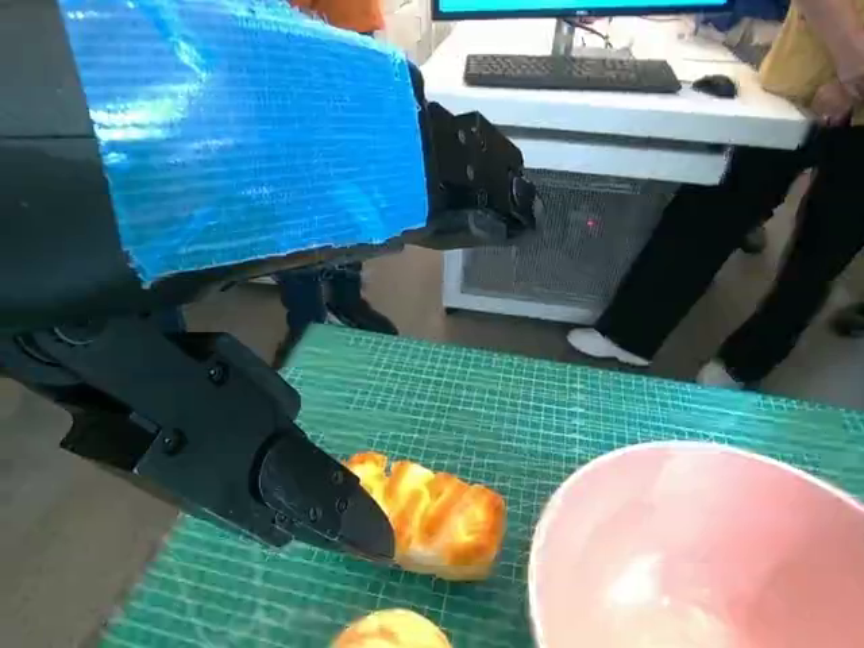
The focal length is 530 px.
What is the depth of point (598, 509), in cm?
28.9
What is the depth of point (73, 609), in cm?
102.7
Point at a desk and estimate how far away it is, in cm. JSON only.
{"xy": [636, 100], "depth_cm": 97.8}
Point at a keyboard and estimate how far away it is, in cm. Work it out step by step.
Location: (575, 73)
Edge pixels: (465, 69), (675, 76)
Apparent size = sqrt((675 - 465)^2 + (76 - 69)^2) = 210 px
Real size ≈ 41.9 cm
Distance from the camera = focal length * real size / apparent size = 530 * 41.9 / 210 = 105.7 cm
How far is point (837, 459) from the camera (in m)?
0.413
